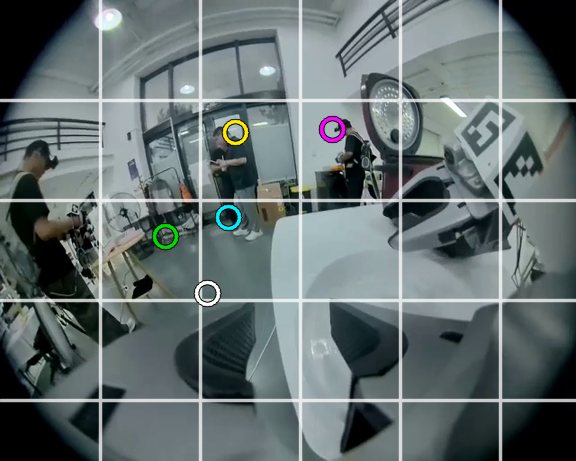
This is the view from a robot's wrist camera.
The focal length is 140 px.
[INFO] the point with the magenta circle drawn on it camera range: 8.1 ft.
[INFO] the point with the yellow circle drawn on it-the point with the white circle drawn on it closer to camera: The point with the white circle drawn on it.
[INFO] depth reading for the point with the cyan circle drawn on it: 10.1 ft.
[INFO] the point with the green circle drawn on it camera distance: 8.9 ft.
